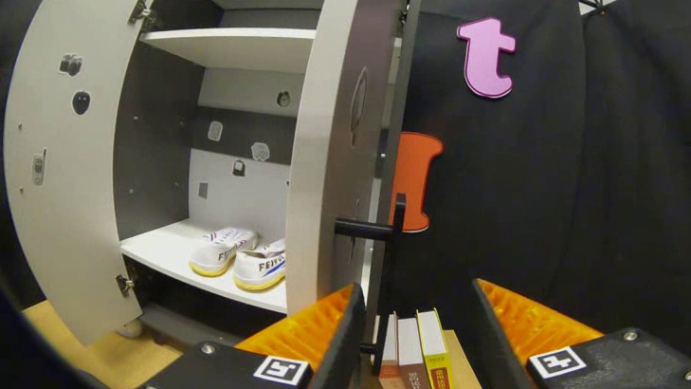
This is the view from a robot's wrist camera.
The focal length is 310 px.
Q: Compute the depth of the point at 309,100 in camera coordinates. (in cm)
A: I'd say 11.4 cm.
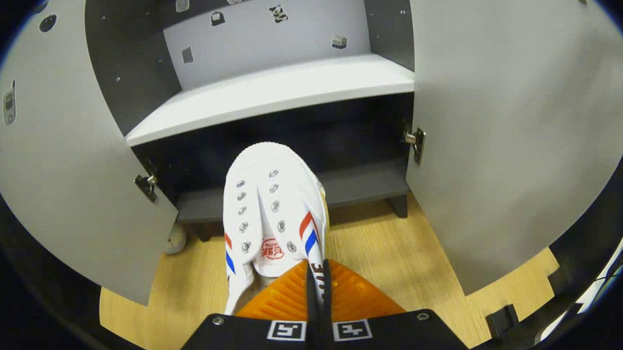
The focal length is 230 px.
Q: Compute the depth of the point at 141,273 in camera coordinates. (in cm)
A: I'd say 31.2 cm.
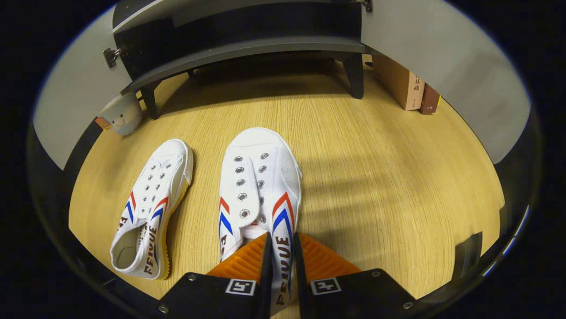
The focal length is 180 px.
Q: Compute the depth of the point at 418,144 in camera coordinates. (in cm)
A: I'd say 20.5 cm.
